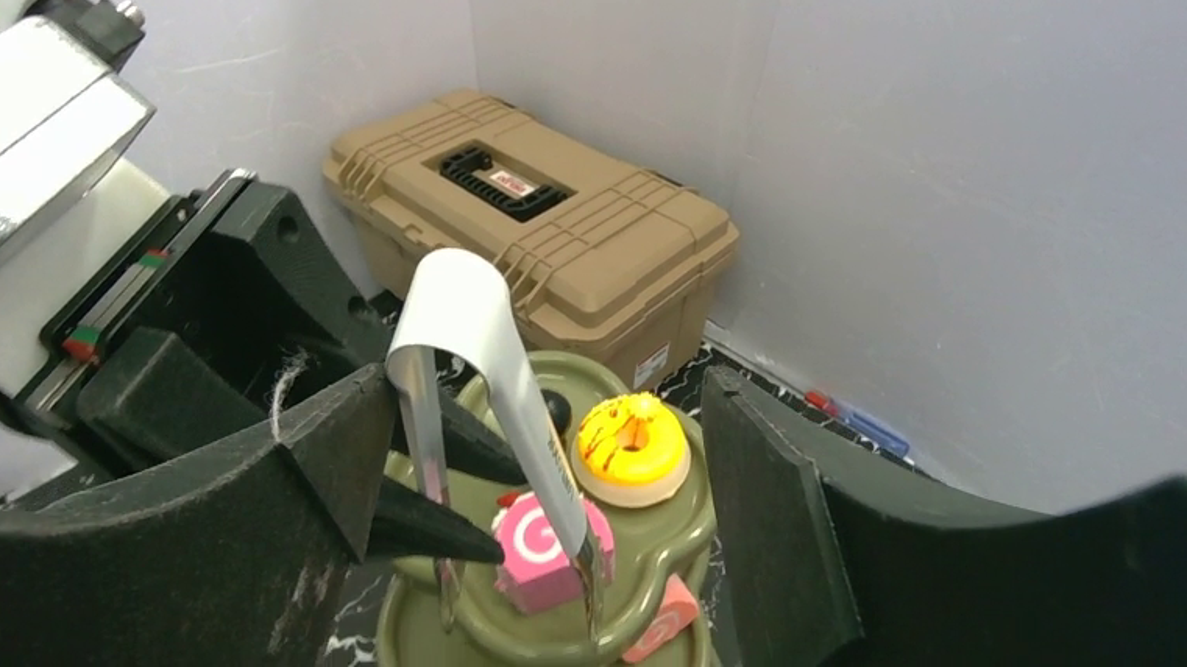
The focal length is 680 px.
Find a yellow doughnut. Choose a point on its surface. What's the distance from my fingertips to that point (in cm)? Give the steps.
Where the fingertips would meet: pixel (544, 380), depth ≈ 14.9 cm
Yellow doughnut: pixel (630, 455), depth ≈ 37.9 cm
Ahead = object depth - fingertip depth = 37.9 - 14.9 = 23.0 cm
Right of the fingertips ≈ 3.6 cm
Down from the fingertips ≈ 7.0 cm
Straight-line distance = sqrt(ahead^2 + right^2 + down^2) = sqrt(23.0^2 + 3.6^2 + 7.0^2) = 24.3 cm
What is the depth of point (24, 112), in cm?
11.3
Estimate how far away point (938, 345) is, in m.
0.650
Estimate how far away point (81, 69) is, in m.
0.121
